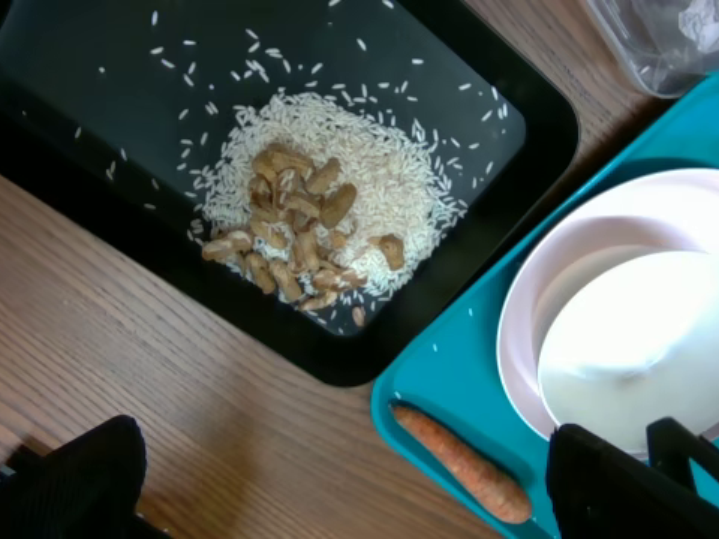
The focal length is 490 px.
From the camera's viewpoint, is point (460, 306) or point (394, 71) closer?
point (394, 71)

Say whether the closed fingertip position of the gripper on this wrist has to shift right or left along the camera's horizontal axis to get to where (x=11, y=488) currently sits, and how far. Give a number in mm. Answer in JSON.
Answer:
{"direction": "left", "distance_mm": 42}

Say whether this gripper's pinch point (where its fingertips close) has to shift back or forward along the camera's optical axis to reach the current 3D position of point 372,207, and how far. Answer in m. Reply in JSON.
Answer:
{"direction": "forward", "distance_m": 0.167}

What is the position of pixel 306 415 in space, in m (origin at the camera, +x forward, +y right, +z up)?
(0.323, -0.036, -0.097)

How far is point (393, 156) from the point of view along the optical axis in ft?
0.86

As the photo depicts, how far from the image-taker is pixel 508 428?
33.0 cm

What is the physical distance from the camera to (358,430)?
0.33m

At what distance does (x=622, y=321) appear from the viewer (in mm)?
298

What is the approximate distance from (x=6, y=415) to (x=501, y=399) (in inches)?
12.99

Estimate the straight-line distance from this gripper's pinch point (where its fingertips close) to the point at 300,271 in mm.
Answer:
186

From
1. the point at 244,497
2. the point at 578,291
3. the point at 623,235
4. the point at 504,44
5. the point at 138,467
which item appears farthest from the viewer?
the point at 244,497

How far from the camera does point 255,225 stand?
26.7 cm

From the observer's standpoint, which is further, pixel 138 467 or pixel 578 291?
pixel 578 291

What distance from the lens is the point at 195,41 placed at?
24.2cm

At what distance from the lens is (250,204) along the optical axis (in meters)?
0.26

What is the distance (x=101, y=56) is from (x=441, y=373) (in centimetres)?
26.4

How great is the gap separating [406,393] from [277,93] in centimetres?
19.8

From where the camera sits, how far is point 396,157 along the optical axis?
0.859 ft

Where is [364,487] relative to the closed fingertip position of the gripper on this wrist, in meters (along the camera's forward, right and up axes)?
(0.252, 0.007, -0.122)

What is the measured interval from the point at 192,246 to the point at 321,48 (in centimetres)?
12.9

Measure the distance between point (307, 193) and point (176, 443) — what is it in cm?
20.0

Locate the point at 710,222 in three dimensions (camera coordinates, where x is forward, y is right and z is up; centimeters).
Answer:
(27.3, 19.5, 2.6)

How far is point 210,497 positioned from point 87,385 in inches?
4.67

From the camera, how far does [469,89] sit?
0.836 feet

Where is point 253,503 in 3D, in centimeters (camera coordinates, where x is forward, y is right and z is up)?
(34.9, -7.7, -17.0)

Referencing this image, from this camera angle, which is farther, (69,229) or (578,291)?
(69,229)

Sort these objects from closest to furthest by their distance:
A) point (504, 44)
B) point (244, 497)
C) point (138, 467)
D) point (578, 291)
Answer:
point (138, 467) < point (504, 44) < point (578, 291) < point (244, 497)
